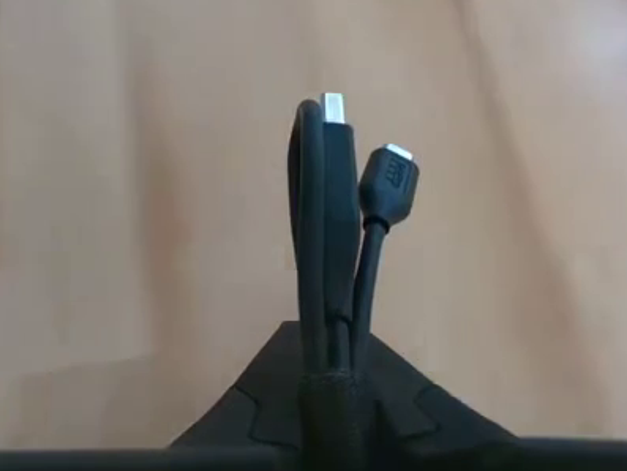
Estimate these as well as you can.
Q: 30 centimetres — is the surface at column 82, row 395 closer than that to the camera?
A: Yes.
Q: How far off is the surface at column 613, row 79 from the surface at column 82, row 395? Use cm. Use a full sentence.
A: Measured point to point, the surface at column 82, row 395 and the surface at column 613, row 79 are 22.8 centimetres apart.
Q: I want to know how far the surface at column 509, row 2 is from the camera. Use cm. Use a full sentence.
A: The surface at column 509, row 2 appears at a camera distance of 22.1 centimetres.
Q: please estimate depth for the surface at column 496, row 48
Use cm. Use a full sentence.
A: From the lens, the surface at column 496, row 48 is about 21.2 centimetres away.
